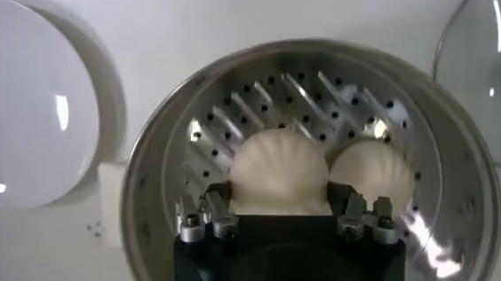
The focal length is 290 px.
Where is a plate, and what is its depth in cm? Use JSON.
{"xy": [37, 108], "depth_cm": 44.5}
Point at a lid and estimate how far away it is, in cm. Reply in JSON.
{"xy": [489, 68], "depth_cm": 40.2}
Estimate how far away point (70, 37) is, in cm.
42.5
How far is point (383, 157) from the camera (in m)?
0.25
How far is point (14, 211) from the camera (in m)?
0.49
